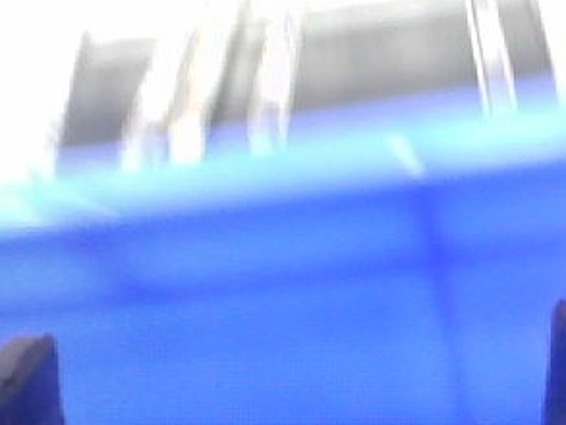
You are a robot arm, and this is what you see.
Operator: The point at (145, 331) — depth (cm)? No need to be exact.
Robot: Around 24 cm
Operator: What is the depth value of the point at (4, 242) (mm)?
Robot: Around 216 mm
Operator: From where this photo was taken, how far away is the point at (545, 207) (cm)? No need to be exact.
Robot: Around 20 cm
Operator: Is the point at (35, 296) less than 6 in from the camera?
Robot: No
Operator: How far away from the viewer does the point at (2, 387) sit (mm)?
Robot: Around 100 mm
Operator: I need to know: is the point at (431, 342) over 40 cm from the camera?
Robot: No
